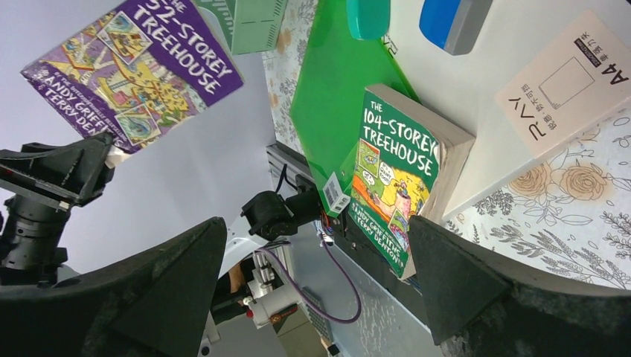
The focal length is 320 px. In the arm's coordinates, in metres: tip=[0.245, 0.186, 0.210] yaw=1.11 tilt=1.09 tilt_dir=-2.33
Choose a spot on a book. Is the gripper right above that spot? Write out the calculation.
Book: at (413, 146)
Spot straight below the gripper: (552, 133)
Offset right in the picture ≈ -0.100 m
Offset up in the picture ≈ -0.051 m
Picture right, in the arm's axes = (cos(yaw), sin(yaw)) = (cos(1.11), sin(1.11)) = (0.445, 0.896)
Picture up, in the arm's axes = (-sin(yaw), cos(yaw)) = (-0.896, 0.445)
Move = offset right × picture right + offset up × picture up = -0.100 × (0.445, 0.896) + (-0.051) × (-0.896, 0.445) = (0.001, -0.112) m
Goal = tip + move = (0.245, 0.186) + (0.001, -0.112) = (0.246, 0.074) m
Length of the move = √(0.001² + (-0.112)²) = 0.112 m
Lined up (within 0.02 m)? 0.112 ≥ 0.02, so no
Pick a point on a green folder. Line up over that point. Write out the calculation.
Green folder: at (347, 63)
Spot straight below the gripper: (552, 133)
Offset right in the picture ≈ -0.280 m
Offset up in the picture ≈ -0.018 m (measured parallel to the ground, though from here the point appears above the landing spot)
Picture right, in the arm's axes = (cos(yaw), sin(yaw)) = (cos(1.11), sin(1.11)) = (0.445, 0.896)
Picture up, in the arm's axes = (-sin(yaw), cos(yaw)) = (-0.896, 0.445)
Move = offset right × picture right + offset up × picture up = -0.280 × (0.445, 0.896) + (-0.018) × (-0.896, 0.445) = (-0.108, -0.259) m
Goal = tip + move = (0.245, 0.186) + (-0.108, -0.259) = (0.137, -0.073) m
Length of the move = √((-0.108)² + (-0.259)²) = 0.281 m
Lined up to begin with (within 0.02 m)? 0.281 ≥ 0.02, so no
